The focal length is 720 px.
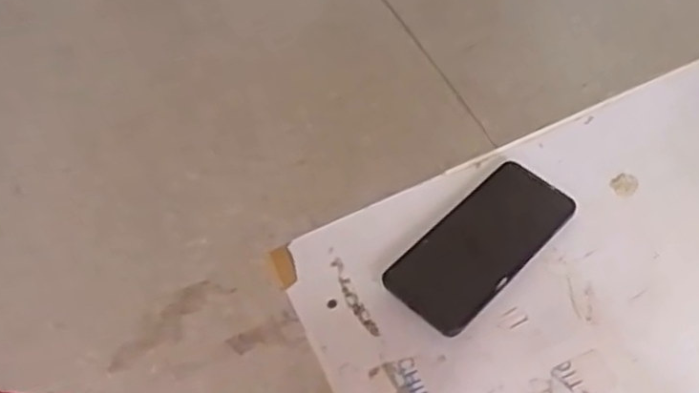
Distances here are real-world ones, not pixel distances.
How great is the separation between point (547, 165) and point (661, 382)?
216mm

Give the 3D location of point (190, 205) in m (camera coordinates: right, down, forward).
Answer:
(-0.345, 0.024, 1.732)

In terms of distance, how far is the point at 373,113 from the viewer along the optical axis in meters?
1.80

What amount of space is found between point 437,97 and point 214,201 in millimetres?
572

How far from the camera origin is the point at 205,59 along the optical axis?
2159 mm

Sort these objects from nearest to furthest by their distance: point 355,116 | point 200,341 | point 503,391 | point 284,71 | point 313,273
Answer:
1. point 503,391
2. point 313,273
3. point 200,341
4. point 355,116
5. point 284,71

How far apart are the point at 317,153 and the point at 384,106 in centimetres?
20.1

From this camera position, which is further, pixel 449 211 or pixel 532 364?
pixel 449 211

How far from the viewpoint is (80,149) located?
1.96 meters

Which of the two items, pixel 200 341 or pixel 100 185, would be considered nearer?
pixel 200 341

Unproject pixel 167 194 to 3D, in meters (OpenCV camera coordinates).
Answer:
(-0.400, -0.001, 1.761)

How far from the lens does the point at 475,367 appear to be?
0.53 metres

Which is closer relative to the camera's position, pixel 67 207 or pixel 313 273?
pixel 313 273

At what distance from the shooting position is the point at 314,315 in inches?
22.99

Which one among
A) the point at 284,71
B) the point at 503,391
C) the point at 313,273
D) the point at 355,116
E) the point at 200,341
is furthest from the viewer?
the point at 284,71

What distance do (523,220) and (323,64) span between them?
4.684 feet

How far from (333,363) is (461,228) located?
14.8cm

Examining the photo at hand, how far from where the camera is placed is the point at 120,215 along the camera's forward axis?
178.2 centimetres

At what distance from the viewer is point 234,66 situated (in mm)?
2106

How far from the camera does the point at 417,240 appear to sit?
59.5 cm

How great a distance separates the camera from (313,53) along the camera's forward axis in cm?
199.2

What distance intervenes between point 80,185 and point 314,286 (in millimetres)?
1376

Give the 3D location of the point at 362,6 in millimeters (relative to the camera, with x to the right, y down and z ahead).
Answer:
(48, -509, 2010)
